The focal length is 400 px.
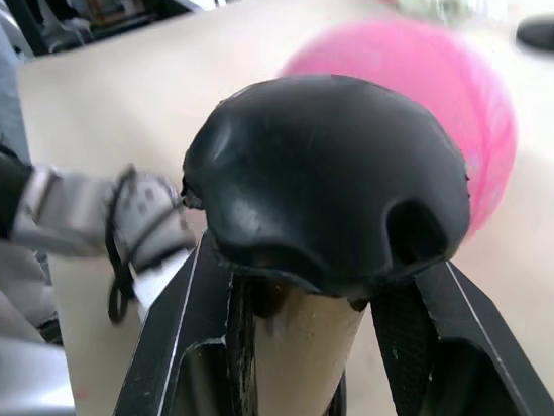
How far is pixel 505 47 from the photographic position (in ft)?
1.721

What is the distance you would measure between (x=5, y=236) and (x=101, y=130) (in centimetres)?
26.4

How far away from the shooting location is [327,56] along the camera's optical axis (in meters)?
0.255

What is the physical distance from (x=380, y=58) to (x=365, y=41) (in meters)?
0.023

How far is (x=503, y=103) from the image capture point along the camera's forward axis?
0.757 ft

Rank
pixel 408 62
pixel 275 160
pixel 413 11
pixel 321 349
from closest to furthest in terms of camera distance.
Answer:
1. pixel 275 160
2. pixel 321 349
3. pixel 408 62
4. pixel 413 11

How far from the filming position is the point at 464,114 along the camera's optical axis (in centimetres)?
21.7

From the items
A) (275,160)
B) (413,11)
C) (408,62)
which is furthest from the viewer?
(413,11)

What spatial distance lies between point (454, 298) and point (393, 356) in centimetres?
1.8

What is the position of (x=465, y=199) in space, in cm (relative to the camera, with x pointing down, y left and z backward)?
(-0.1, -3.1, -6.4)

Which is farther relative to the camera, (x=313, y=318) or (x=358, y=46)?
(x=358, y=46)

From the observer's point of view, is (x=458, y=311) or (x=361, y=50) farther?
(x=361, y=50)

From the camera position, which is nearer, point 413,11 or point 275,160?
point 275,160

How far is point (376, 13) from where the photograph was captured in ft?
2.102

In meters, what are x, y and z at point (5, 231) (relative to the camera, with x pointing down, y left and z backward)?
(0.016, 0.186, -0.261)

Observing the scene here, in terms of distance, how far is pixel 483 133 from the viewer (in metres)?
0.218

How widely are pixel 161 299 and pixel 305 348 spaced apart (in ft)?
0.108

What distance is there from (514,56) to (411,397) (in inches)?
22.53

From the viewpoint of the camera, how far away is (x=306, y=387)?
0.093 meters

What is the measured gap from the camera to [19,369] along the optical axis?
391 millimetres

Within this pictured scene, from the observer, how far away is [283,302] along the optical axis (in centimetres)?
7.2

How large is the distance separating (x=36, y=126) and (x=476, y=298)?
59.1cm

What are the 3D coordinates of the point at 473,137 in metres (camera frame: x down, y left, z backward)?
(-0.039, -0.108, -0.217)
